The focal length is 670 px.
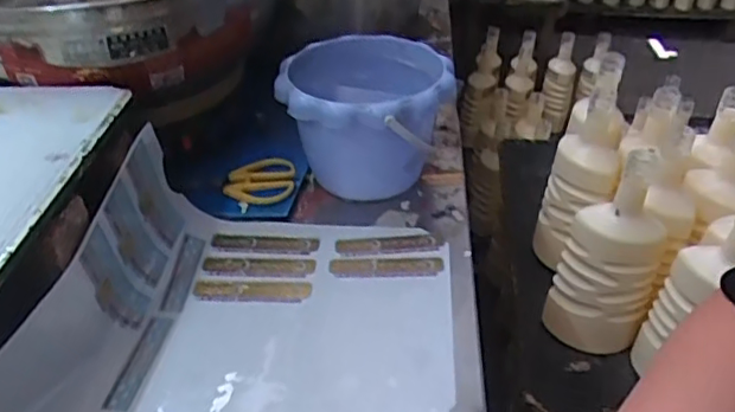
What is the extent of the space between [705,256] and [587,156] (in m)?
0.20

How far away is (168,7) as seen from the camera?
53.5 cm

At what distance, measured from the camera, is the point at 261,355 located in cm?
47.0

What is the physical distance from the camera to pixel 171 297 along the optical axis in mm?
527

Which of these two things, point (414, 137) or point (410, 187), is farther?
point (410, 187)

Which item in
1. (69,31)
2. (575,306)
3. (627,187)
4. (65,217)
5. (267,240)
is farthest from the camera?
(575,306)

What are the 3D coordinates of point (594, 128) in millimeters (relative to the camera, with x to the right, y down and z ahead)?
(289, -99, 854)

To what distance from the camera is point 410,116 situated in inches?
21.57

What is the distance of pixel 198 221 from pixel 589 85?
1844 millimetres

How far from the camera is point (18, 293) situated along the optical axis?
0.40m

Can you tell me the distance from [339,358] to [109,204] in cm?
19.6

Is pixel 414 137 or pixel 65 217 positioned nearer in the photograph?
pixel 65 217

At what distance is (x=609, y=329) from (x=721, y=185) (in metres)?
0.22

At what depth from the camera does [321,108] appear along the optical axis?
0.54 m

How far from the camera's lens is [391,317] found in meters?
0.51

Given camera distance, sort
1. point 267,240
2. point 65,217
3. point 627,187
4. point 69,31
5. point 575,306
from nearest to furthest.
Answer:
point 65,217, point 69,31, point 267,240, point 627,187, point 575,306

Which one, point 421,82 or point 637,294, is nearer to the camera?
point 421,82

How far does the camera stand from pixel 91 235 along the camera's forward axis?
1.498 ft

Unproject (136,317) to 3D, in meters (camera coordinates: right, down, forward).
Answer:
(-0.175, 0.085, 0.508)

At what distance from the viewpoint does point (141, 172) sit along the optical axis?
0.52 metres

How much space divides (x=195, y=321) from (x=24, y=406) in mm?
127

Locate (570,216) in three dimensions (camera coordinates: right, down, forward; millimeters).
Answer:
(267, 13, 881)

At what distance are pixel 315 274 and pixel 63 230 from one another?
200mm
